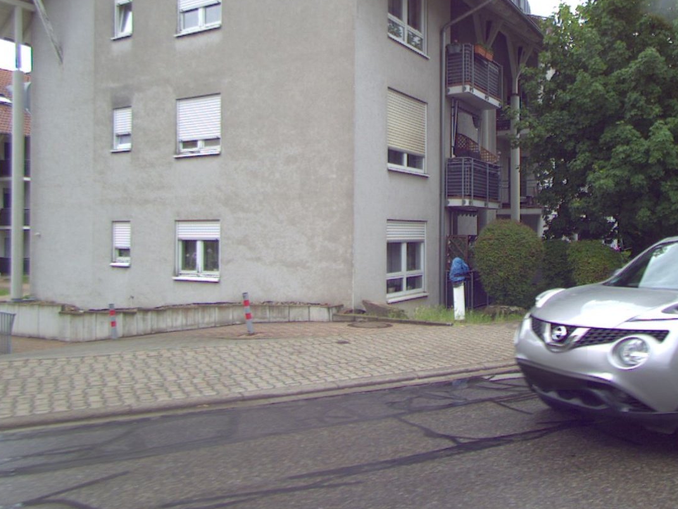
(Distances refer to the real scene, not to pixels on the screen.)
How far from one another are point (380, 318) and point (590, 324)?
20.8 feet

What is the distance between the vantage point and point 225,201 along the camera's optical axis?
14143 millimetres

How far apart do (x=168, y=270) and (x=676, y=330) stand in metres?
12.7

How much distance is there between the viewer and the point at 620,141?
13.0m

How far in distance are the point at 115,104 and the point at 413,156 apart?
768 cm

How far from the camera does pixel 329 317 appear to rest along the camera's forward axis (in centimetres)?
1193

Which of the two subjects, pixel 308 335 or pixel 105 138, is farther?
pixel 105 138

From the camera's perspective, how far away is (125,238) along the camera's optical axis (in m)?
16.1

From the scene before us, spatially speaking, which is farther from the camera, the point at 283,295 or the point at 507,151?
the point at 507,151

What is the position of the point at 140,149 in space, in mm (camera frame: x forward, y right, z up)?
(15626, -4799, 2476)

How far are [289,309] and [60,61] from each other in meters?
11.2

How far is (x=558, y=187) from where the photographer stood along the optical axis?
585 inches

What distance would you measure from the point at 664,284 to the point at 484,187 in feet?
38.9

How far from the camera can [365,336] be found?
9084 mm

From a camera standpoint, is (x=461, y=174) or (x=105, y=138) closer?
(x=461, y=174)

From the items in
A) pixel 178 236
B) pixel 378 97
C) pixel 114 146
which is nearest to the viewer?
pixel 378 97

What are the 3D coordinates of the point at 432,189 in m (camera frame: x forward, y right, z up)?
(15.37, 2.35, 1.55)

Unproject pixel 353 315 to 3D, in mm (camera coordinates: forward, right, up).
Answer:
(11669, 286, -1094)

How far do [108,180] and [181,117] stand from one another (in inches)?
114

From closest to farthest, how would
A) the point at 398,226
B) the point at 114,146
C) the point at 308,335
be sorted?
the point at 308,335 → the point at 398,226 → the point at 114,146

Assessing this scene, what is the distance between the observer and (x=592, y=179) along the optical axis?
12.2m

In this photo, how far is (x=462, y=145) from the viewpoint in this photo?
1784 centimetres

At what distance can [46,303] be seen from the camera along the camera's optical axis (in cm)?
1693
